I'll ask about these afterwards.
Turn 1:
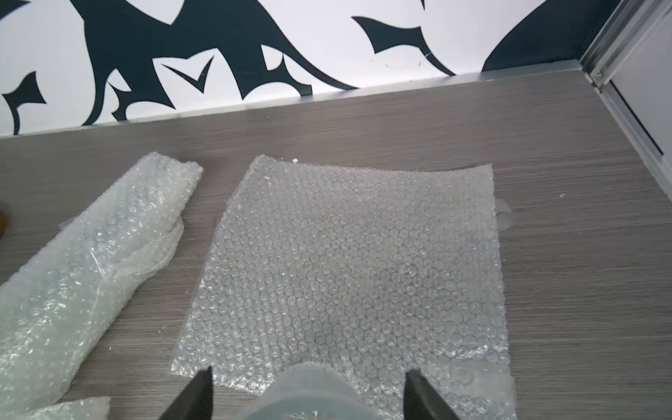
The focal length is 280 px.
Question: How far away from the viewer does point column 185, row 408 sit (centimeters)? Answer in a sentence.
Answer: Point column 185, row 408 has a depth from the camera of 6.8 cm.

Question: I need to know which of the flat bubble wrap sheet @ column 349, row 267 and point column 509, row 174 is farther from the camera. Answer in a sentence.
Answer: Between the flat bubble wrap sheet @ column 349, row 267 and point column 509, row 174, the greater distance from the camera belongs to point column 509, row 174.

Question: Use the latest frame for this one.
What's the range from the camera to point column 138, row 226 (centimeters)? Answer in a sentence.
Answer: The photo places point column 138, row 226 at a depth of 26.7 cm.

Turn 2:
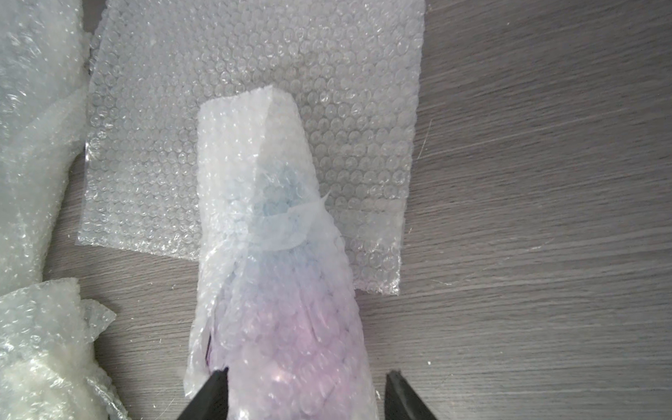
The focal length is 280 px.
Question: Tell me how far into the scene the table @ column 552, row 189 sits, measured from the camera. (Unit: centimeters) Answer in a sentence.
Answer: From the viewpoint of this photo, the table @ column 552, row 189 is 19.1 cm away.

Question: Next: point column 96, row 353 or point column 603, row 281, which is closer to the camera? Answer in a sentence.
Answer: Between point column 96, row 353 and point column 603, row 281, the one closer to the camera is point column 603, row 281.

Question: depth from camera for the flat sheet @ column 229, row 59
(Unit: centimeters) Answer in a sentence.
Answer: Measured from the camera, the flat sheet @ column 229, row 59 is 23.2 cm away.

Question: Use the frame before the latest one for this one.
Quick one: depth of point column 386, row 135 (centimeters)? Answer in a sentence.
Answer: The distance from the camera to point column 386, row 135 is 39.5 cm.

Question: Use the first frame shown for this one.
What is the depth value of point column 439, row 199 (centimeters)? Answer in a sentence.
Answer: Point column 439, row 199 has a depth from the camera of 33.2 cm.

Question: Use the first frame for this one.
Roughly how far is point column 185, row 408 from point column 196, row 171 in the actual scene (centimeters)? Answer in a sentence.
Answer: Taking depth into account, point column 185, row 408 and point column 196, row 171 are 29.3 cm apart.

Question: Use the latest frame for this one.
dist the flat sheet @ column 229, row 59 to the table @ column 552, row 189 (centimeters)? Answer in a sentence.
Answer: A string stretched from the flat sheet @ column 229, row 59 to the table @ column 552, row 189 would measure 25.3 cm.

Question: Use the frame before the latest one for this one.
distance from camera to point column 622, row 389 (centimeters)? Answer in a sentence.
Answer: By my estimate, point column 622, row 389 is 23.5 cm from the camera.

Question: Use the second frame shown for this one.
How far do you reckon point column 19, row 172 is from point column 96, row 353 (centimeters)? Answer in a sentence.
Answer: The distance of point column 19, row 172 from point column 96, row 353 is about 16.6 cm.

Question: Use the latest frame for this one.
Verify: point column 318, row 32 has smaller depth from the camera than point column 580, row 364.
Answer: no

